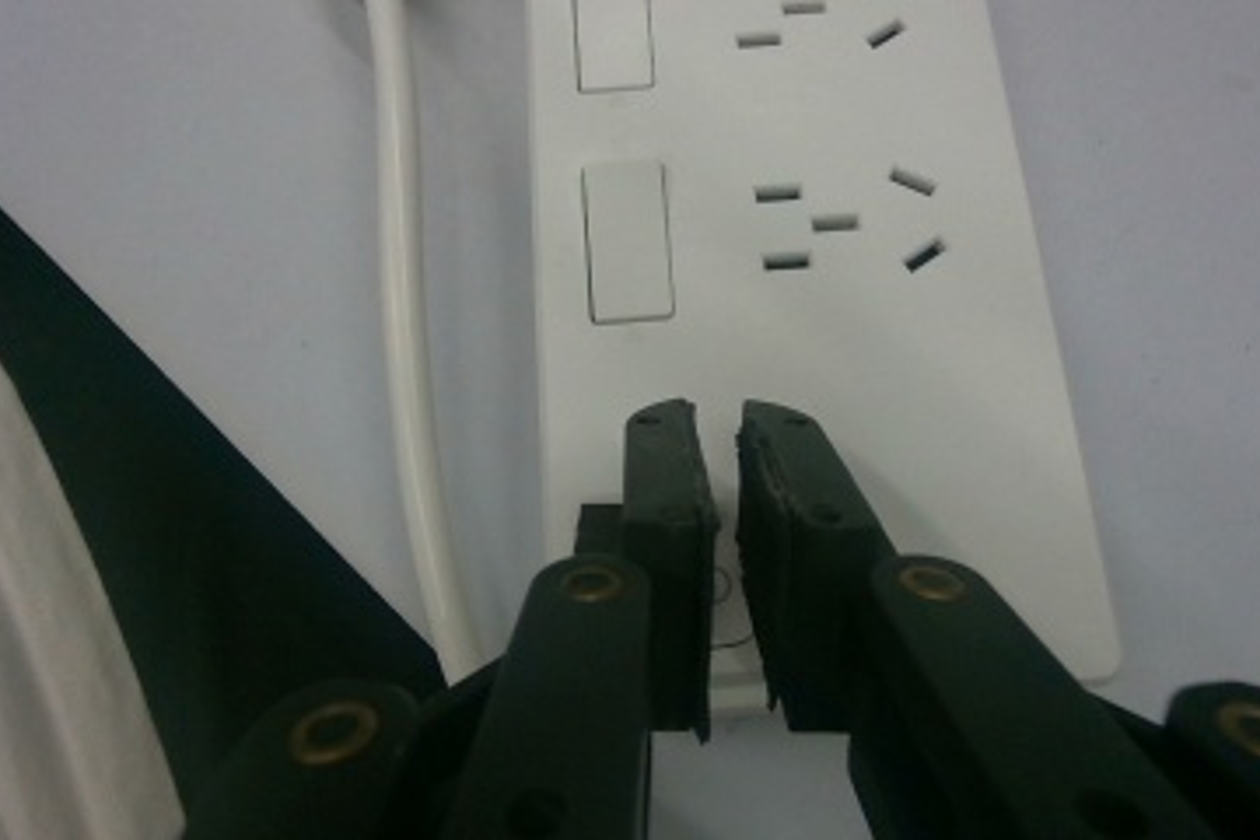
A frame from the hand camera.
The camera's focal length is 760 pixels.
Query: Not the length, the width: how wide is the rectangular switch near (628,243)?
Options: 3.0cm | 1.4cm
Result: 1.4cm
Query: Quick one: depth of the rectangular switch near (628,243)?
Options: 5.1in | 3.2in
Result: 5.1in
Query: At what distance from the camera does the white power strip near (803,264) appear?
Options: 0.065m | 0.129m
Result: 0.129m
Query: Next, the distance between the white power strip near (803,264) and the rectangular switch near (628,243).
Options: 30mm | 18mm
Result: 30mm
